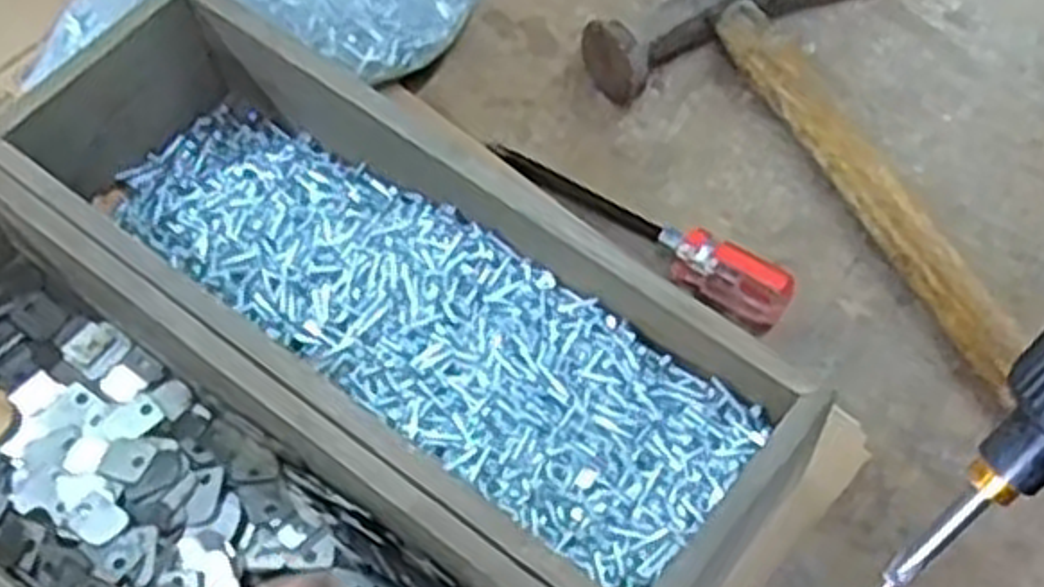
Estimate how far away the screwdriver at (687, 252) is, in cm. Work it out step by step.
Edge pixels: (493, 145), (781, 318)
Physical size across the view ≈ 12.9 cm
Size in the image = √((781 - 493)² + (318 - 145)²) = 336 px
Focal length ≈ 1190 px
Depth = focal length × physical size / size in the image = 1190 × 12.9 / 336 = 45.7 cm
